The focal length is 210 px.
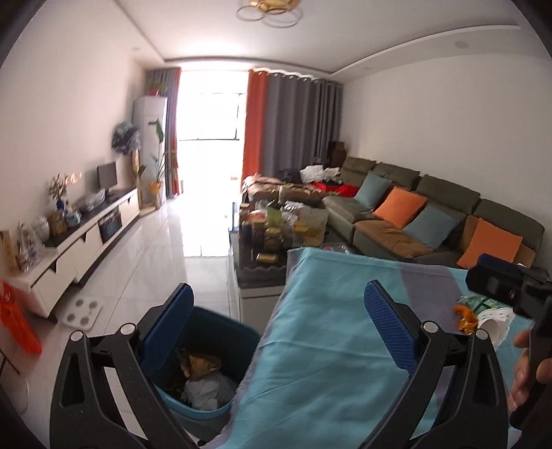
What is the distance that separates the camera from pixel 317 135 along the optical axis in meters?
3.655

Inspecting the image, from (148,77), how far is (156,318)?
4119 mm

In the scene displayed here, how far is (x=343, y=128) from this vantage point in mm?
3574

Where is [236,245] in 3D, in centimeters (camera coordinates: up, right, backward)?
(-12.6, -24.0, -119.9)

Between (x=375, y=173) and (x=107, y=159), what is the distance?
3372 millimetres

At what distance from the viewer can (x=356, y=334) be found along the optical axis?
25.8 cm

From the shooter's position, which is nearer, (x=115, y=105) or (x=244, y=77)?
(x=115, y=105)

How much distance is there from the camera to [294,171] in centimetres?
313.7

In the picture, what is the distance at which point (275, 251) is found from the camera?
113.7 centimetres

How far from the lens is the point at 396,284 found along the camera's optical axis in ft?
1.229

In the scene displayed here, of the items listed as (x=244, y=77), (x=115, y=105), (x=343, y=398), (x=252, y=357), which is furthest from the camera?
(x=244, y=77)

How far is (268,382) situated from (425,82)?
294.9 centimetres

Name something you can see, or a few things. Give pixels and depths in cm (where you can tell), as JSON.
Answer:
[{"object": "white TV cabinet", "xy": [86, 238]}, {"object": "white paper cup", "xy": [491, 319]}, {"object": "teal cloth", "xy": [327, 338], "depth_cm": 25.2}, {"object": "blue trash bin", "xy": [207, 373], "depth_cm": 33.3}, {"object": "white scale", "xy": [82, 309]}]

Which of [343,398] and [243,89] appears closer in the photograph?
[343,398]

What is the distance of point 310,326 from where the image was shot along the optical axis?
0.895ft

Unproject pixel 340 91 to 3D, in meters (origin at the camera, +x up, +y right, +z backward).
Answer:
(2.554, 1.210, -3.418)

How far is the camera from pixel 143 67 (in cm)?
223.0

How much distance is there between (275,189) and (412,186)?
152.2 cm
